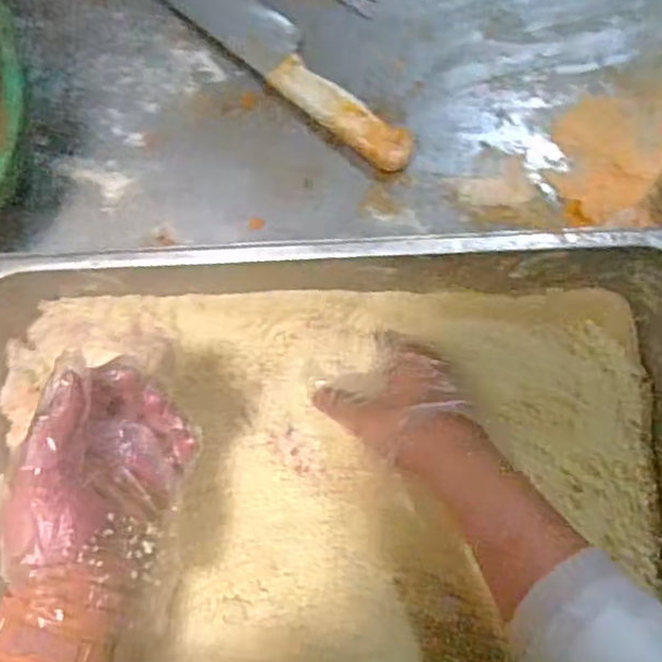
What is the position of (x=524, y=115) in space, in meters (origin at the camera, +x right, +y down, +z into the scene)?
(0.164, -0.182, 0.624)

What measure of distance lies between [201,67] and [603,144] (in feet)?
1.15

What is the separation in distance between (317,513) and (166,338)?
0.597 ft

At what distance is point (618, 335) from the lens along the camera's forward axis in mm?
573

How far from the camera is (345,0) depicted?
637 millimetres

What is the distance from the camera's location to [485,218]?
0.60m

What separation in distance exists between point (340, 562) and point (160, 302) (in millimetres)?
247

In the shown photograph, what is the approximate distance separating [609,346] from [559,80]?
23.5 cm

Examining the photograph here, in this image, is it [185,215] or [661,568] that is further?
[185,215]

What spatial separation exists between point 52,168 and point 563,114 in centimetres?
44.0

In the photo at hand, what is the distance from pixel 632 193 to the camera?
60.3 centimetres

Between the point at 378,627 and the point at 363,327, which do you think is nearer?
the point at 378,627

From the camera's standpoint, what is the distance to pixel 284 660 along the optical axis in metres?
0.50

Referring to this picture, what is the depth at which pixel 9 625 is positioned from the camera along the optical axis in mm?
342

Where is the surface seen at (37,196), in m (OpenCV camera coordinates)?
(-0.253, -0.114, 0.606)

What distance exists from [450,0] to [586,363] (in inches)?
13.04

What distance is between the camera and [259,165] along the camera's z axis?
61.3 centimetres

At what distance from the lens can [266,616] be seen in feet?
1.67

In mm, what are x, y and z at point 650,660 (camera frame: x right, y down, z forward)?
(152, 158, 335)

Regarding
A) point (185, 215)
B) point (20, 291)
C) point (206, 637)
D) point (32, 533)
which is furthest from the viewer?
point (185, 215)

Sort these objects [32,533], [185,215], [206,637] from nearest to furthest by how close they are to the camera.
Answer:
[32,533] → [206,637] → [185,215]

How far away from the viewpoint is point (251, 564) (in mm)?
520

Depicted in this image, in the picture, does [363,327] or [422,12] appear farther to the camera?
[422,12]
